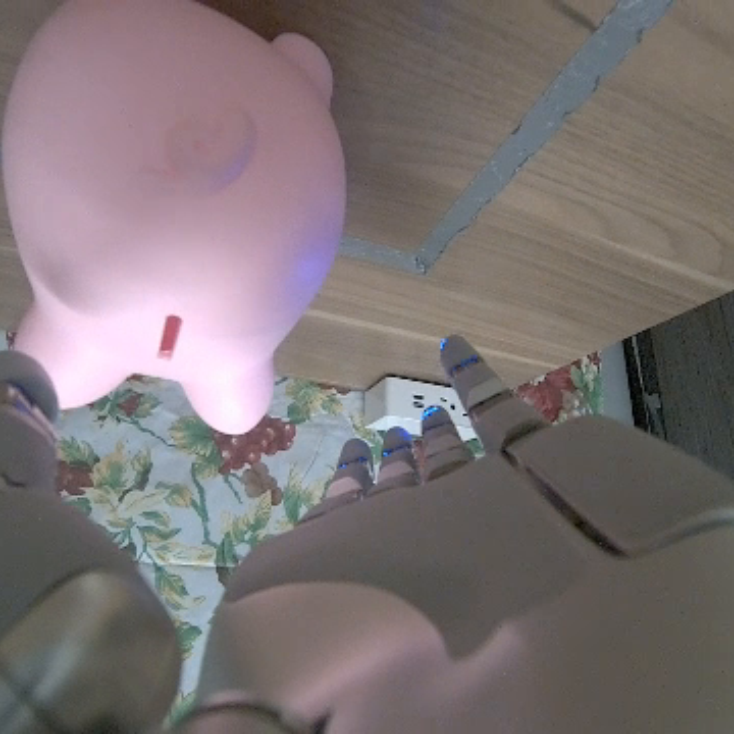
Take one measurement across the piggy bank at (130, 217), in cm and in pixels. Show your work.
Real size: about 10.2 cm
Edges: (11, 217), (343, 217)
Apparent size = 343 - 11 = 332 px
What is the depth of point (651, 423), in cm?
161.8
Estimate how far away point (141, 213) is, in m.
0.124
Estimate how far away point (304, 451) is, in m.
0.526
